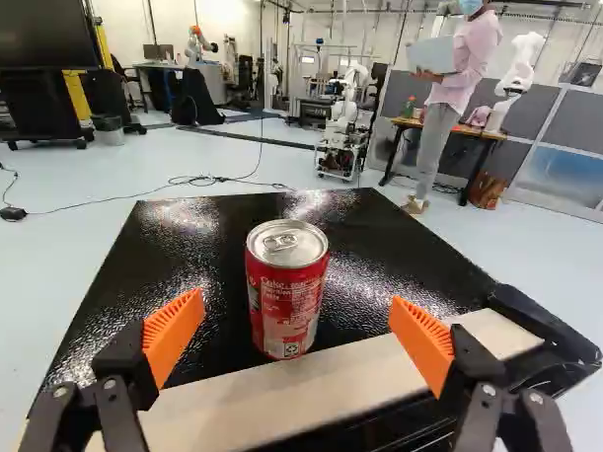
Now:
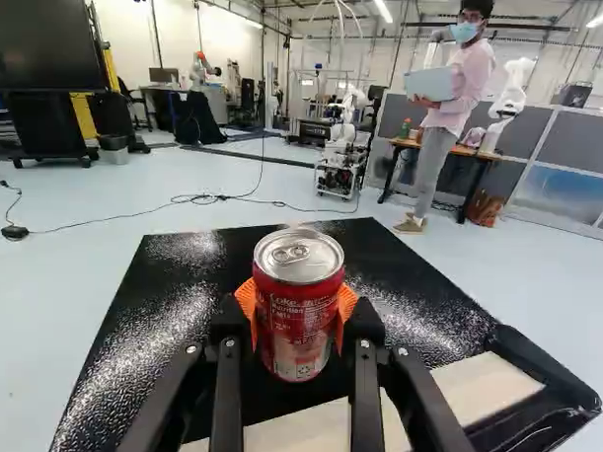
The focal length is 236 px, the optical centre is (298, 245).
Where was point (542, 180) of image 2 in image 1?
[546, 162]
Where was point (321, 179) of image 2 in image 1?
[321, 160]
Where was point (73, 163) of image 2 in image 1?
[68, 144]
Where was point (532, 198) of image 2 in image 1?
[535, 181]
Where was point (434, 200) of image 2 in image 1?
[436, 182]
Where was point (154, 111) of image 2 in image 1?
[149, 90]
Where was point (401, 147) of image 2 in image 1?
[404, 127]
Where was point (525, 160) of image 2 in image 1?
[530, 141]
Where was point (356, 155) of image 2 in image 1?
[358, 136]
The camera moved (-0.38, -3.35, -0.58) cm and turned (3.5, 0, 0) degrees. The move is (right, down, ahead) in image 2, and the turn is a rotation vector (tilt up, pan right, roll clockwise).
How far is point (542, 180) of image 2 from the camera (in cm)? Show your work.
Match in image 1: (546, 162)
Lens distortion: too large to triangulate
Estimated depth ≈ 254.1 cm
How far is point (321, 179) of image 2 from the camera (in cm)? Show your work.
Match in image 1: (321, 160)
Lens distortion: small
Corrected for the turn = (321, 160) rotated by (-3.5, 0, 0) degrees = (321, 176)
Shift in y = 176 - 179 = -3 px, too small to triangulate
Estimated depth ≈ 299.5 cm
